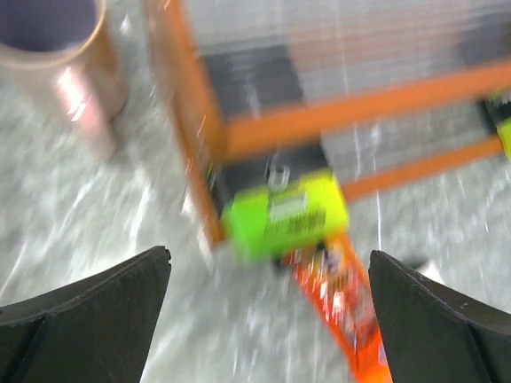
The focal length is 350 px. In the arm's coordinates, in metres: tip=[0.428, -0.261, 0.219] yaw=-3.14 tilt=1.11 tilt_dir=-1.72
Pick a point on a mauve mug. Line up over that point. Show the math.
Mauve mug: at (36, 28)
Where the gripper would land: (218, 273)
Error right in the image: about -0.163 m
Error up in the image: about 0.190 m
Image right, in the arm's axes = (cos(yaw), sin(yaw)) = (cos(-3.14), sin(-3.14)) = (-1.000, -0.002)
Image up, in the arm's axes = (-sin(yaw), cos(yaw)) = (0.002, -1.000)
Move = error right * image right + error up * image up = -0.163 * (-1.000, -0.002) + 0.190 * (0.002, -1.000) = (0.163, -0.190) m
Target = tip + move = (0.428, -0.261) + (0.163, -0.190) = (0.591, -0.451) m
Length of the move = sqrt(0.163^2 + (-0.190)^2) = 0.250 m
Already lined up (within 0.02 m)? 0.250 >= 0.02, so no
